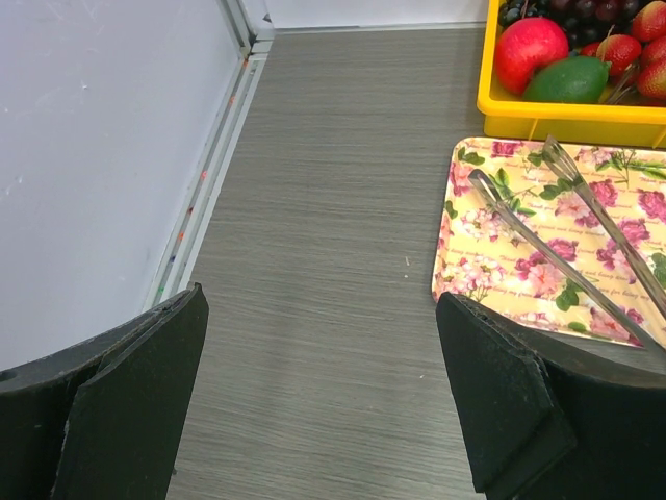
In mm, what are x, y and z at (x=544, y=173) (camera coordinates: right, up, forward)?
(230, 86, 443)

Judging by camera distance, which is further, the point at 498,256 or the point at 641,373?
the point at 498,256

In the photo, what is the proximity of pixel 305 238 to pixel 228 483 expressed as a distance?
0.832ft

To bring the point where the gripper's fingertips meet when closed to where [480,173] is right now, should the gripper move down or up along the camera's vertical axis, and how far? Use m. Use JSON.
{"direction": "up", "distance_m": 0.102}

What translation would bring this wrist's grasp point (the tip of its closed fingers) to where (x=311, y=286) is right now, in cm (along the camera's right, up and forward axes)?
(-2.1, -1.9, 28.8)

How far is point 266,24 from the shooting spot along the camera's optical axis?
0.654m

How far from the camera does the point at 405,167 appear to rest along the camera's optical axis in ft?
1.586

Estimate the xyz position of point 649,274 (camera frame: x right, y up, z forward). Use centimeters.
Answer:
(28.7, -2.0, 36.7)

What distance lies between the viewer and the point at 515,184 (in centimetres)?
44.4

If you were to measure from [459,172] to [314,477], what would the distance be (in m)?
0.346

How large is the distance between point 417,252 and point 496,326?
332 mm

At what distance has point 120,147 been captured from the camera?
1.484ft

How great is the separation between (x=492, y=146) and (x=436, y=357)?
24.9cm

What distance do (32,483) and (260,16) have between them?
0.716 meters

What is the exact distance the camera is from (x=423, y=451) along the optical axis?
351mm

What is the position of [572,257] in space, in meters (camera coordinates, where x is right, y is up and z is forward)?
(0.234, -0.005, 0.397)

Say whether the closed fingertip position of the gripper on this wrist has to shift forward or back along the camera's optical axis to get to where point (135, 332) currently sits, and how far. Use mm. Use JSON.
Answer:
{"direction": "back", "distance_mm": 51}

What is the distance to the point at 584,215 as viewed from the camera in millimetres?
414

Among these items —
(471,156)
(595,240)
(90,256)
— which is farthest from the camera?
(471,156)

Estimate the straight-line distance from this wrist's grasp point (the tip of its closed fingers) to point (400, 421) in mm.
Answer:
261

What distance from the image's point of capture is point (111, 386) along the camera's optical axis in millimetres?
82

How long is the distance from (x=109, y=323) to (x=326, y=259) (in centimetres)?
25.9

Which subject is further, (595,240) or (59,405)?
(595,240)

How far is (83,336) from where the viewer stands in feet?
1.410

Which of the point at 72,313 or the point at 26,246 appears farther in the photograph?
the point at 72,313

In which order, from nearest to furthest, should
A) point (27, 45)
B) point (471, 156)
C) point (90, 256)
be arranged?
point (27, 45), point (90, 256), point (471, 156)

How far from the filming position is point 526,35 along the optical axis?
445mm
